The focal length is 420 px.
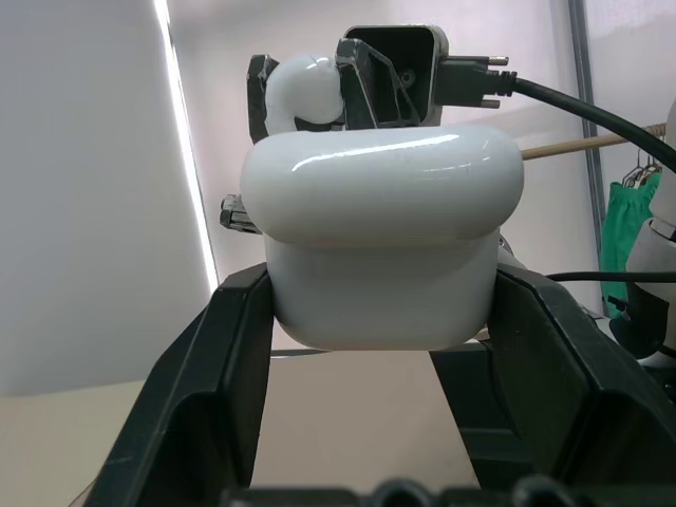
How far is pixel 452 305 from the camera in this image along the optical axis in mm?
86

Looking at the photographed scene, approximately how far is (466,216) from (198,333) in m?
0.05

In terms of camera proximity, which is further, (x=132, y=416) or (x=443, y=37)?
(x=443, y=37)

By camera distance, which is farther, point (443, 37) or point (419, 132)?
point (443, 37)

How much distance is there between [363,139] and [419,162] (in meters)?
0.01

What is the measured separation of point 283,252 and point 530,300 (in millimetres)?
48

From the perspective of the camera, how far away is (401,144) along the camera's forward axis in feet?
0.24

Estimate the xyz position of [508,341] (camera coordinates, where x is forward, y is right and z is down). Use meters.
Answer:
(0.083, 0.034, 0.017)

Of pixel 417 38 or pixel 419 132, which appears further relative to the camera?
pixel 417 38

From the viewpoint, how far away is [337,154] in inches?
2.88

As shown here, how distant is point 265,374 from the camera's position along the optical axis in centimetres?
8.8

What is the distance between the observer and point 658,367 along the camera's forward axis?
0.30m

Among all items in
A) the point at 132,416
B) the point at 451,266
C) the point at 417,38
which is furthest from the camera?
the point at 417,38

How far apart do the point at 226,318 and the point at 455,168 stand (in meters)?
0.05

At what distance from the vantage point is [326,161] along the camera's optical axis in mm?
73

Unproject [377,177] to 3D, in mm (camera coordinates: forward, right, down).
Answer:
(71, 7, -13)

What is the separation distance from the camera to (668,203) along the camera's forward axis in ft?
0.88

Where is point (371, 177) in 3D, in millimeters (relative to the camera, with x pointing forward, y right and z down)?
(71, 6, -13)

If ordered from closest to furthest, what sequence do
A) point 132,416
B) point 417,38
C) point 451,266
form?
point 132,416
point 451,266
point 417,38

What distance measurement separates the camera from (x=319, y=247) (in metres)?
0.08

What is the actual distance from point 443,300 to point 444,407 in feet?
1.34

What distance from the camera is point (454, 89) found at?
0.18m
